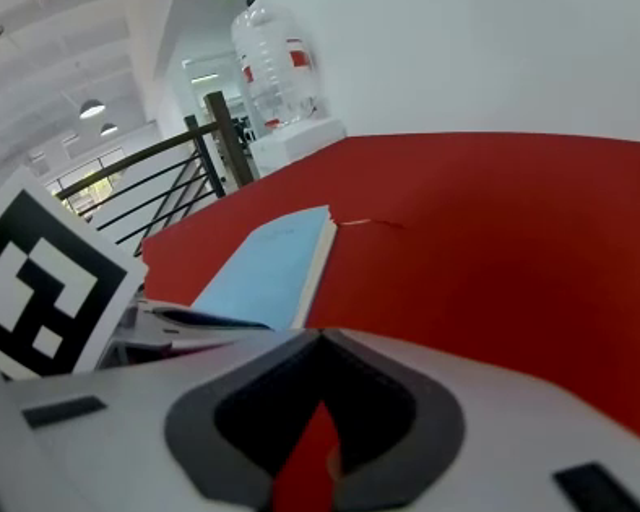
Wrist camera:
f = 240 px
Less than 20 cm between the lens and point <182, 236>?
no

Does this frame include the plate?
no

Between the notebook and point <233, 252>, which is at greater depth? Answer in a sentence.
When the notebook and point <233, 252> are compared by camera distance, the farther is point <233, 252>.

